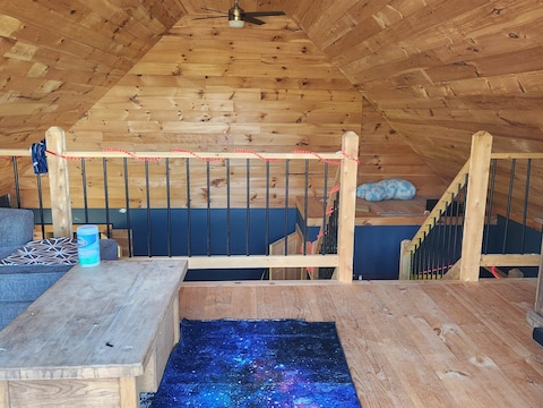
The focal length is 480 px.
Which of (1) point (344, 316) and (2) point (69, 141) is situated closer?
(1) point (344, 316)

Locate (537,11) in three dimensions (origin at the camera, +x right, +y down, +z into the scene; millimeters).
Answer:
(1090, -785, 1954)

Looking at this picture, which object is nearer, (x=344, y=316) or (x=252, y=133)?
(x=344, y=316)

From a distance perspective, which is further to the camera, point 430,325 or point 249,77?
point 249,77

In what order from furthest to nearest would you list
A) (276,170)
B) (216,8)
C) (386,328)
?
(276,170), (216,8), (386,328)

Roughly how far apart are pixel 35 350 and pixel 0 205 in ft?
16.2

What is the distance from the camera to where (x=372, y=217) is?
532cm

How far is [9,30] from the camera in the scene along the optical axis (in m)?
2.63

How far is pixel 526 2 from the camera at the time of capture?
76.5 inches

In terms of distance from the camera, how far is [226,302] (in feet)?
9.87

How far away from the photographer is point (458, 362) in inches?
91.2

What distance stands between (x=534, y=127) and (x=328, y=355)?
207 cm

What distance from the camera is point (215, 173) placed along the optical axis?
19.7 feet

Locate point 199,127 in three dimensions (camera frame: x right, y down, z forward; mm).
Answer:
(-829, -884, 5619)

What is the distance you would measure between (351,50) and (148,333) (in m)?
3.38

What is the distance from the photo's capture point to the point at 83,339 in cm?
162

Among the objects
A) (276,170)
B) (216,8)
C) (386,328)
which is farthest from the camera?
(276,170)

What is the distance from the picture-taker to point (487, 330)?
265 cm

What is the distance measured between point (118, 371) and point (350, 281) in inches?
82.6

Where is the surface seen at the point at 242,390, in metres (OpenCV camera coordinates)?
(-0.12, 0.80, 2.08)

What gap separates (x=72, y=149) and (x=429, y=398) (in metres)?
4.86

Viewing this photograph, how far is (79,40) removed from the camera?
3.39m

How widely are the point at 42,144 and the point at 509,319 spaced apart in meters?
3.04
